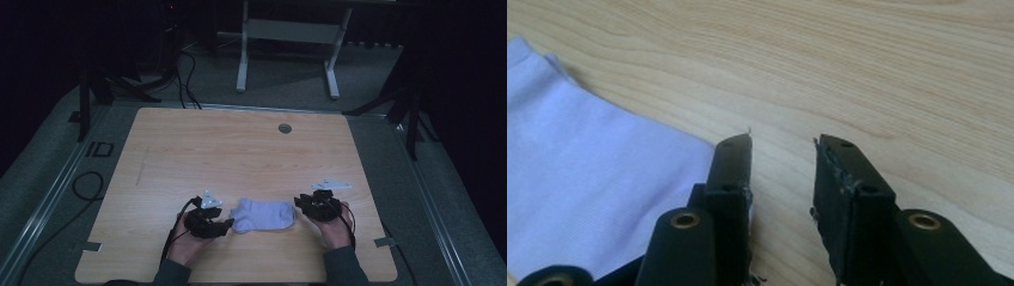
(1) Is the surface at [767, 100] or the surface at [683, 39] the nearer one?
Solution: Should be the surface at [767, 100].
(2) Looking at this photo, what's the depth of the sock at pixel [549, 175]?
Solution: I'd say 16.0 cm.
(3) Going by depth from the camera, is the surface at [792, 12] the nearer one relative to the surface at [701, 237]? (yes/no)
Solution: no
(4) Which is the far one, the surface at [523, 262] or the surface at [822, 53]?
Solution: The surface at [822, 53] is the farther one.
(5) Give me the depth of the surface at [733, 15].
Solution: The depth is 20.5 cm.
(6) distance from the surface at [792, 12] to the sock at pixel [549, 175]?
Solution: roughly 15.0 cm
